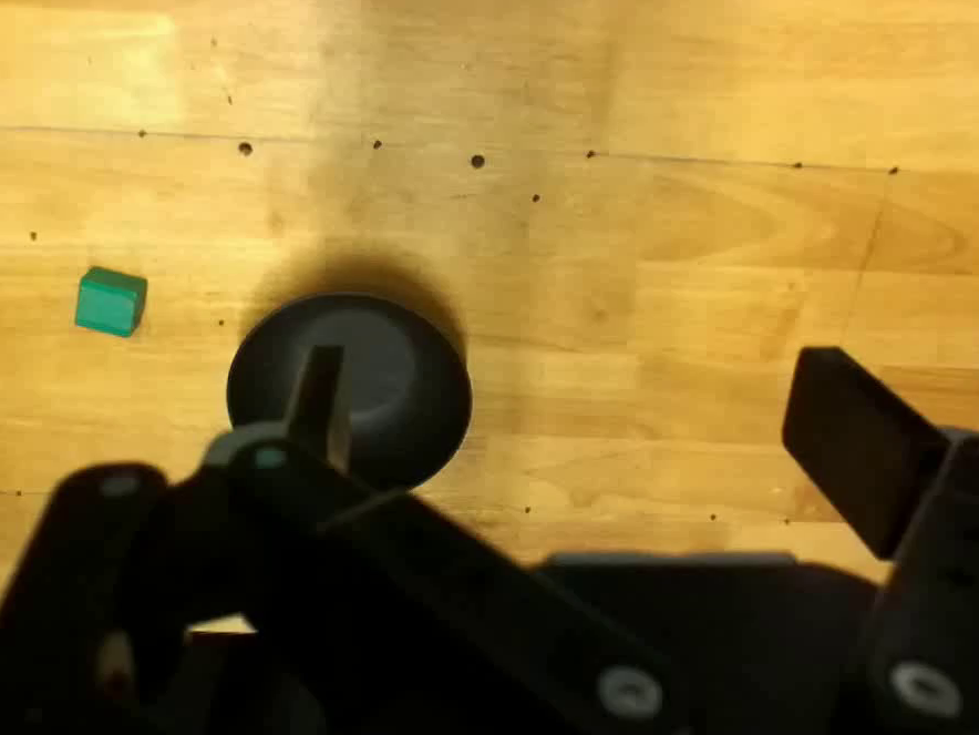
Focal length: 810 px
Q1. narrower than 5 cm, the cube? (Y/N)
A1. Y.

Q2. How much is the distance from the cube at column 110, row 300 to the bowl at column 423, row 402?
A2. Approximately 19.6 cm.

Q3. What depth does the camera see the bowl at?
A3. Approximately 50.9 cm.

